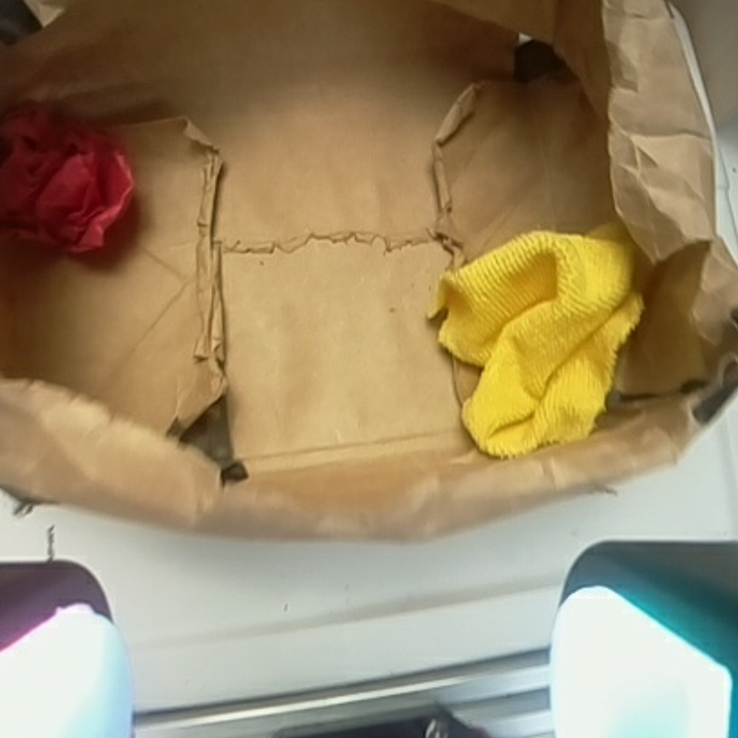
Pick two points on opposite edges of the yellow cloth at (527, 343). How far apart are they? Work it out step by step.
Physical size ≈ 6.9 cm
Endpoints: (462, 363), (642, 310)
Apparent size = √((642 - 462)² + (363 - 310)²) = 188 px
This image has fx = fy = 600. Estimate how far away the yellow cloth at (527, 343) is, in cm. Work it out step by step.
Depth = focal length · physical size / apparent size = 600 · 6.9 / 188 = 22.0 cm
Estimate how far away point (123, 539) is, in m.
0.25
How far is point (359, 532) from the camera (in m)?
0.12
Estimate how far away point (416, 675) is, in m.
0.24
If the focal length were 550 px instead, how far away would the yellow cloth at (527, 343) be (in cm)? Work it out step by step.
Depth = focal length · physical size / apparent size = 550 · 6.9 / 188 = 20.2 cm
